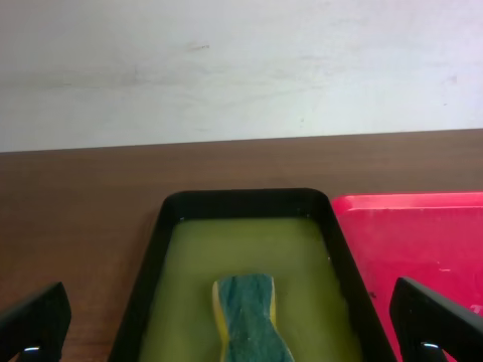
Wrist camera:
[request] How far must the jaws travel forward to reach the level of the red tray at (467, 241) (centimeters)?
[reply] I'd say 21.7cm.
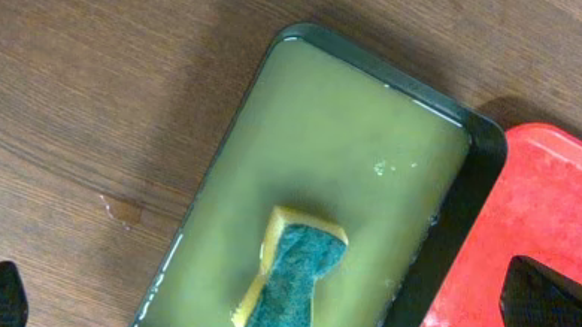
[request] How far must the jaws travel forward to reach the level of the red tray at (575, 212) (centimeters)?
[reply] I'd say 25.0cm.
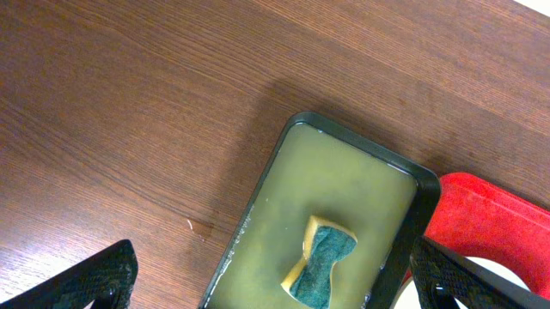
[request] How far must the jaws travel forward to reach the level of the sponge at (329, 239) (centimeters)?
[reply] I'd say 16.2cm.
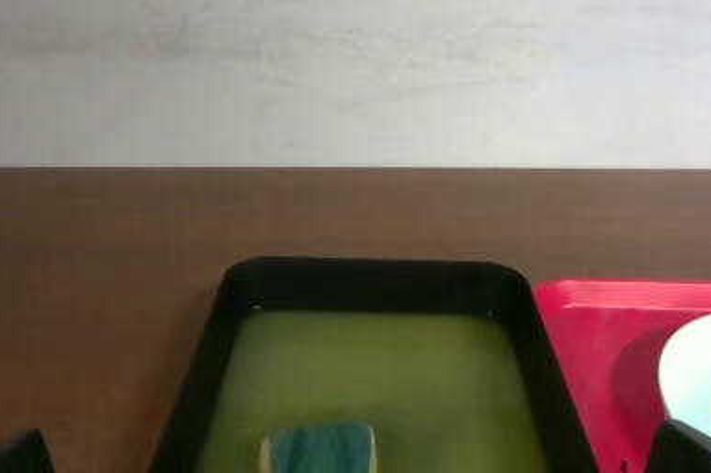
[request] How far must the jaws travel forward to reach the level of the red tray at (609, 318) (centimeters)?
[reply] I'd say 27.1cm.
